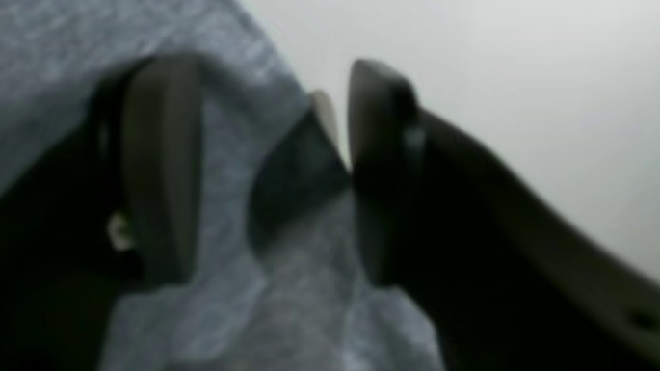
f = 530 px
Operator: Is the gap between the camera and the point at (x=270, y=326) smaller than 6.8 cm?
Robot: Nope.
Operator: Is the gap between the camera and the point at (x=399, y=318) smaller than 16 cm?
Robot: Yep.
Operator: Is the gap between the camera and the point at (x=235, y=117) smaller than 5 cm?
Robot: Nope.
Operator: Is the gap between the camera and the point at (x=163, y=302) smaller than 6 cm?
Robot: Nope.
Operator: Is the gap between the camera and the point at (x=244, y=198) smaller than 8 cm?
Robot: Nope.
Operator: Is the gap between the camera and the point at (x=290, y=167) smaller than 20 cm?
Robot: Yep.
